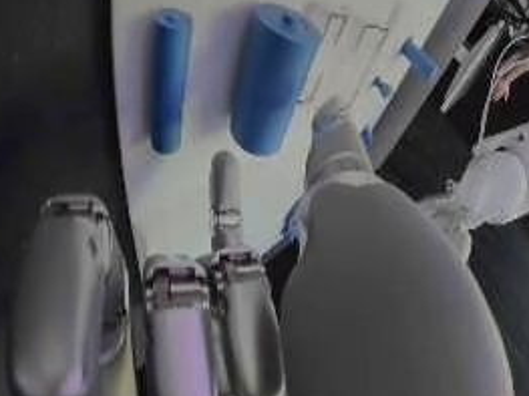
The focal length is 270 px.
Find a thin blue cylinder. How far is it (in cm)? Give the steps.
Location: (167, 79)
Endpoints: (164, 154), (174, 11)
Apparent size = √((174 - 164)² + (154 - 11)²) = 143 px
Actual size ≈ 4.7 cm
Distance = focal length · actual size / apparent size = 270 · 4.7 / 143 = 8.9 cm
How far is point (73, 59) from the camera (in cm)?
7.1
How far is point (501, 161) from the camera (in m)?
0.328
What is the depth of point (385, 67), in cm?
26.9
